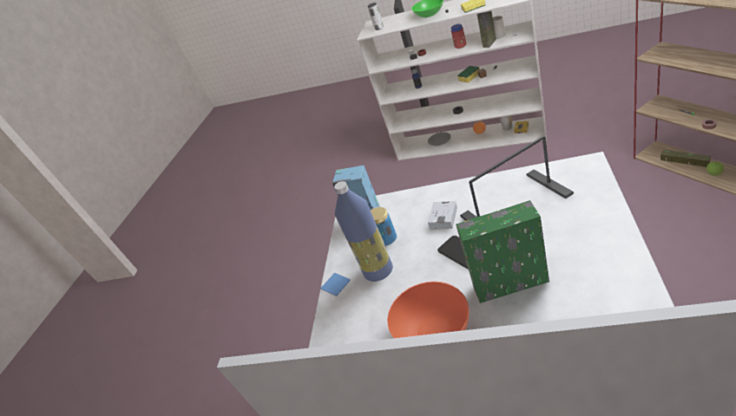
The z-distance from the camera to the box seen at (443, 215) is 146 cm.
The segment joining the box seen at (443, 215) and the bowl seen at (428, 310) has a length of 32 cm.
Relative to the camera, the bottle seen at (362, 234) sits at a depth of 127 cm.
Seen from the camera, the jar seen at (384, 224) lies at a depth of 142 cm.
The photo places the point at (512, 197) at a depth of 147 cm.
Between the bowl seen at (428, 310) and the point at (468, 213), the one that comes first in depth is the bowl seen at (428, 310).
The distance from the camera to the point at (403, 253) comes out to 143 cm.
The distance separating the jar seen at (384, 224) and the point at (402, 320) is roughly 30 cm.
